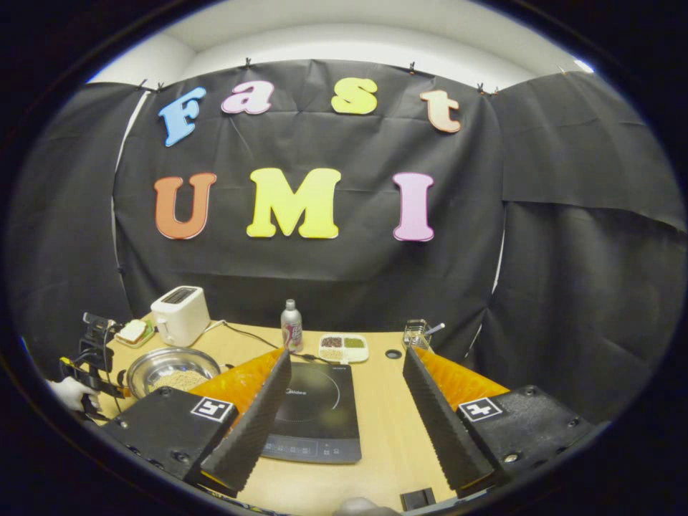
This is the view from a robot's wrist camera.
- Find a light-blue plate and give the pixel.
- I can't spot any light-blue plate.
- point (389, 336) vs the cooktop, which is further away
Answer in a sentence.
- Comparing the cooktop and point (389, 336), the more distant object is point (389, 336).
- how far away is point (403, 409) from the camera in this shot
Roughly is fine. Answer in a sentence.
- Point (403, 409) sits 43 cm from the camera.
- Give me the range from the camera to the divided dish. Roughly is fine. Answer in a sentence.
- From the viewpoint of this photo, the divided dish is 71 cm away.
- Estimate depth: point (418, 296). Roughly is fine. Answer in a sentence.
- Point (418, 296) has a depth from the camera of 91 cm.
